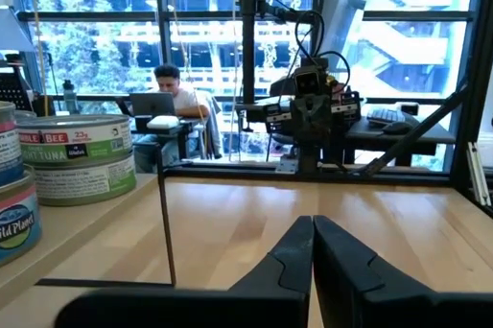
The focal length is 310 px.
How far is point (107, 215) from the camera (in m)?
0.249
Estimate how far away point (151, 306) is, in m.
0.034
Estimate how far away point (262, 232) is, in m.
0.514
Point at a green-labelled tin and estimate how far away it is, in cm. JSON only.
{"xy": [85, 183], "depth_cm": 25.0}
